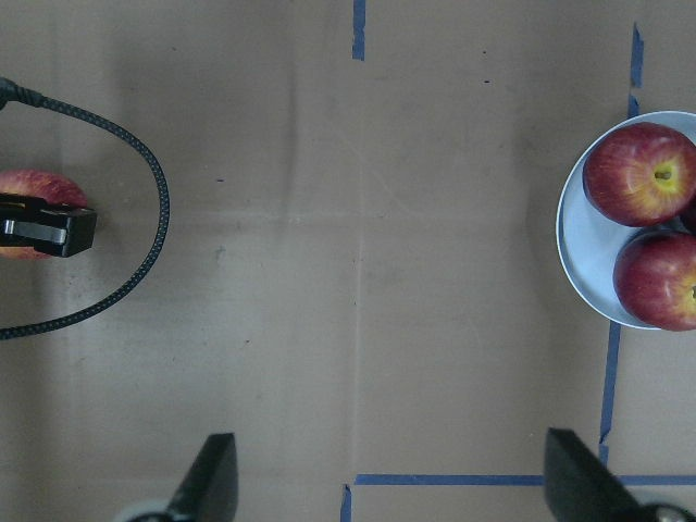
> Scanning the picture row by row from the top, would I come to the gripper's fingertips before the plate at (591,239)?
No.
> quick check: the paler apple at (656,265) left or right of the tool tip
Right.
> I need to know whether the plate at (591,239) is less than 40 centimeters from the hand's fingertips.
Yes.
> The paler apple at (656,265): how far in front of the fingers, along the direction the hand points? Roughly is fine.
About 23 centimeters.
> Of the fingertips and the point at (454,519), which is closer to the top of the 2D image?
The fingertips.
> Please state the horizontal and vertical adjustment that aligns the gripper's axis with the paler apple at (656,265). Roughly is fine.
Right by 22 centimeters and up by 3 centimeters.
